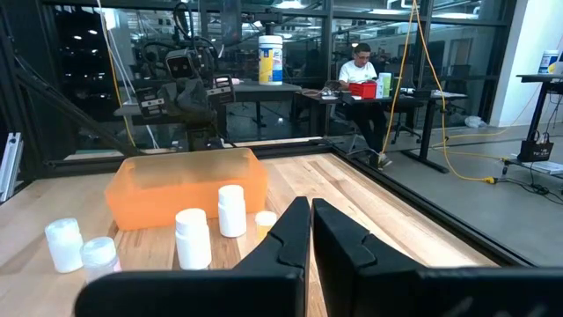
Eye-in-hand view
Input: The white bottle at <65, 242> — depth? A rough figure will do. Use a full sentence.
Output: The z-distance from the camera to the white bottle at <65, 242> is 343mm.
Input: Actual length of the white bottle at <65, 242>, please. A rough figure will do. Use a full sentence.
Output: The physical length of the white bottle at <65, 242> comes to roughly 67mm.
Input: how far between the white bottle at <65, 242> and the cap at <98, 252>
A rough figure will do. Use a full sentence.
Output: The direct distance between the white bottle at <65, 242> and the cap at <98, 252> works out to 82mm.
